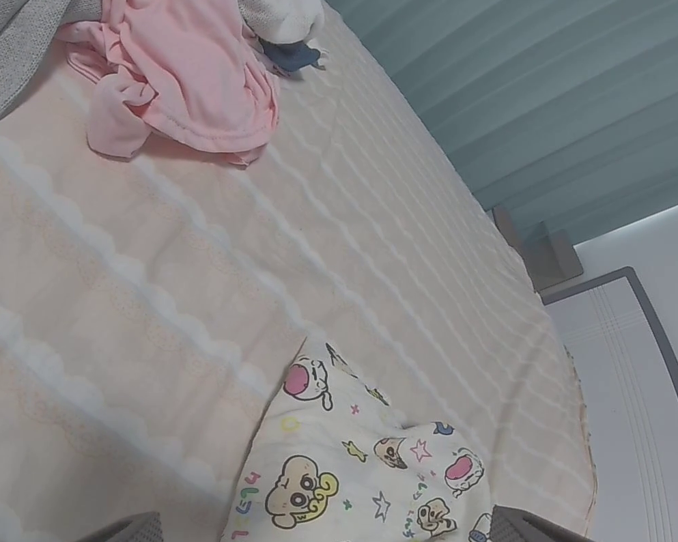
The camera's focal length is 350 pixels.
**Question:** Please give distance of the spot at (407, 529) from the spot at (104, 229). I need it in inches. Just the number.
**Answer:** 12.2

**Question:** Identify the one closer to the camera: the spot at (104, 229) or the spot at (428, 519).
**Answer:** spot at (104, 229)

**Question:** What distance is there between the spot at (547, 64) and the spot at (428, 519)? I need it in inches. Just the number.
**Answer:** 60.2

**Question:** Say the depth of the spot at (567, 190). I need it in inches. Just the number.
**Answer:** 57.6

